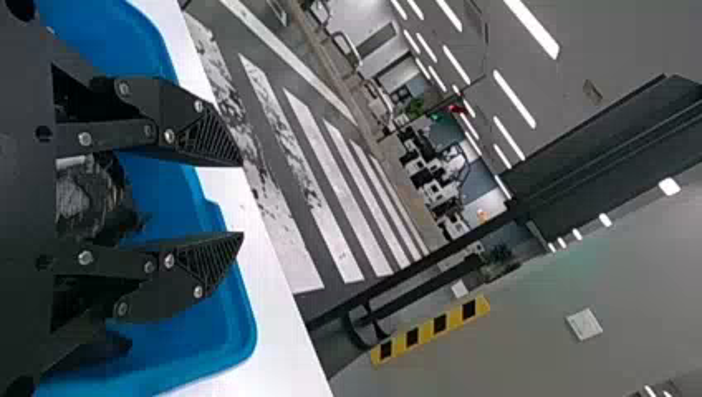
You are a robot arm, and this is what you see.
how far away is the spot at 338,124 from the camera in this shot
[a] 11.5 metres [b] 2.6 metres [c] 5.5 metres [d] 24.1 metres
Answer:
c
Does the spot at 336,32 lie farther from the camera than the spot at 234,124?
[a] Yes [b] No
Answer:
a
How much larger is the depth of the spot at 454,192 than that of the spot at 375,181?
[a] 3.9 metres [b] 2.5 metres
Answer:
a
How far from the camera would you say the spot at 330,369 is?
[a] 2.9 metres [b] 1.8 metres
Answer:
b
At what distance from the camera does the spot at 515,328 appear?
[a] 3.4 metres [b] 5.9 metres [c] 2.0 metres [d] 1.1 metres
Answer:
c
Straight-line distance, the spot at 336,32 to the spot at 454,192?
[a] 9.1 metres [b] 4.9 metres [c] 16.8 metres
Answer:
b
